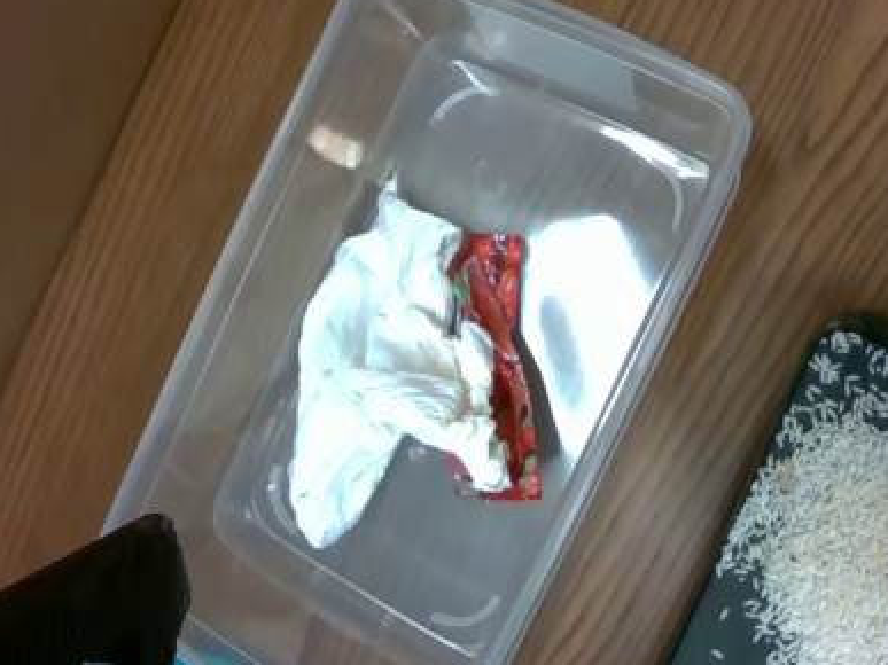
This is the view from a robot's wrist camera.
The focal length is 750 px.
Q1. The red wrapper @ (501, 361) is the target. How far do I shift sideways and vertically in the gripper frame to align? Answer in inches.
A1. left: 0.8in, then down: 4.6in

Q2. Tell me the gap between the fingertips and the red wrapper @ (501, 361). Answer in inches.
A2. 10.9in

